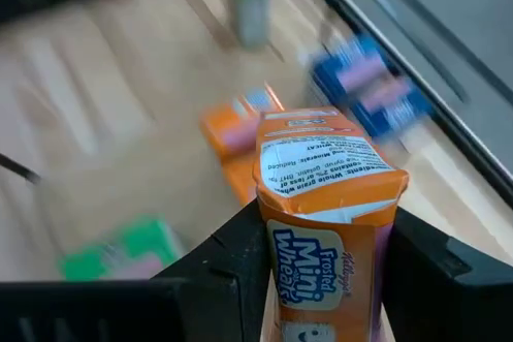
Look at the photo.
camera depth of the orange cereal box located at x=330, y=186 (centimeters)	8
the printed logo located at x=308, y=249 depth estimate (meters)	0.08
